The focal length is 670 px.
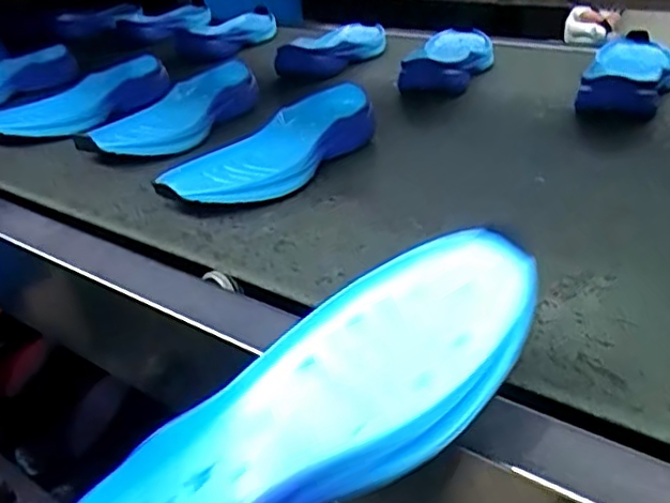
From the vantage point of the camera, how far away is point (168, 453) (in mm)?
304

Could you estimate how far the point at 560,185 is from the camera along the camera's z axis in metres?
0.580

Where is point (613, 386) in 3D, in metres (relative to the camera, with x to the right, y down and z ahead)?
(0.146, 0.071, 0.351)

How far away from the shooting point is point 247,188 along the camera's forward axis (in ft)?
1.821

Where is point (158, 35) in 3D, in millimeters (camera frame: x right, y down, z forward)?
(-321, -394, 1226)

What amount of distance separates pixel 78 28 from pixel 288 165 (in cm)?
83.3

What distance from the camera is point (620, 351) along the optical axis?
37.7 cm

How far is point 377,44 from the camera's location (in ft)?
3.491

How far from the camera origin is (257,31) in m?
1.155

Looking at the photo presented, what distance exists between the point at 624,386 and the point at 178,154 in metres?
0.501

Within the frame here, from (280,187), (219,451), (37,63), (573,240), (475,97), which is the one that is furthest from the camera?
(37,63)

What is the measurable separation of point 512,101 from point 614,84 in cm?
12.4

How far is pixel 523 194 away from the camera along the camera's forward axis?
56.6cm

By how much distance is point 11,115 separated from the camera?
757 millimetres

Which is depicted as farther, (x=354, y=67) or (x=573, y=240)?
(x=354, y=67)

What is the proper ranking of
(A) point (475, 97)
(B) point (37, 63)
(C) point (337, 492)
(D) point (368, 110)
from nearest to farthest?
(C) point (337, 492)
(D) point (368, 110)
(A) point (475, 97)
(B) point (37, 63)

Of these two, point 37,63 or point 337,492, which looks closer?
point 337,492

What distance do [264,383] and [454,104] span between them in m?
0.573

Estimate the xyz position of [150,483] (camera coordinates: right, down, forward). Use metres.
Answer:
(-0.083, 0.104, 0.301)

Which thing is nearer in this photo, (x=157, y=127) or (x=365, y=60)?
(x=157, y=127)

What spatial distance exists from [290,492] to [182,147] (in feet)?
1.658

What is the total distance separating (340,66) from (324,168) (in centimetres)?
38.5

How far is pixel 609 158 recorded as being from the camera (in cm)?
64.1
